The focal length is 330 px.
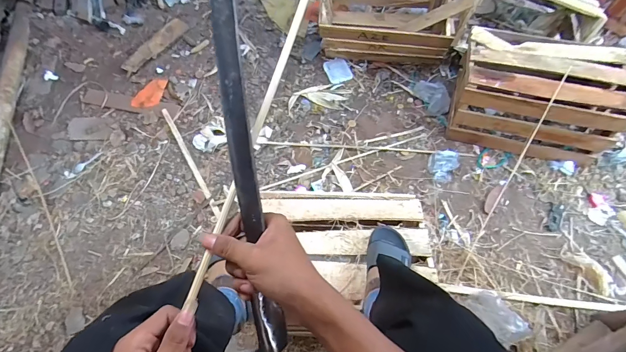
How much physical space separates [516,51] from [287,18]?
4.295 ft

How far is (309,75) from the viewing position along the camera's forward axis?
1812 mm

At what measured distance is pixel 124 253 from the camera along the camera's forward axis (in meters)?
1.327

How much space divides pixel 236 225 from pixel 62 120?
1817mm

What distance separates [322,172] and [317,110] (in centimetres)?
37.7

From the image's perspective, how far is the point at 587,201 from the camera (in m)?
1.417

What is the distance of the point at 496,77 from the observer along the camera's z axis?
1.287 m

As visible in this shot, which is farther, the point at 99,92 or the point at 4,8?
the point at 4,8

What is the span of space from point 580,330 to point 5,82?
274.0 centimetres

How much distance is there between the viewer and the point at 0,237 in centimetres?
138.8

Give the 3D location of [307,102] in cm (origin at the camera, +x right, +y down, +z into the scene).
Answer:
(-3.0, -37.8, 170.7)

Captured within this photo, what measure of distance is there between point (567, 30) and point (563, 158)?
0.745 m

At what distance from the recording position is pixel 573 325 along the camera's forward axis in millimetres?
1161

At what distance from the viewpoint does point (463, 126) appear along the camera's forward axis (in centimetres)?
152.6

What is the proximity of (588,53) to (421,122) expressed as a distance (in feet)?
2.216

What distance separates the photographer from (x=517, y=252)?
4.303 feet

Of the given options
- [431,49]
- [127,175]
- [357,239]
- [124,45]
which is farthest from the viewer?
[124,45]

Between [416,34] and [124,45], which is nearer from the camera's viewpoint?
[416,34]

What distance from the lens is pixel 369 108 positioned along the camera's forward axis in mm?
1682

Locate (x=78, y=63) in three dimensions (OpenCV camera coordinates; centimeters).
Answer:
(-129.8, -62.4, 184.7)

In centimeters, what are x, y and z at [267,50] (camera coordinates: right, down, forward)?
(-25.6, -71.3, 189.6)

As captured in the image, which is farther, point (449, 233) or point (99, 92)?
point (99, 92)

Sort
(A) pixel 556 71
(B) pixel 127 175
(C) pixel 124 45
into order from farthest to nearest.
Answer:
(C) pixel 124 45
(B) pixel 127 175
(A) pixel 556 71
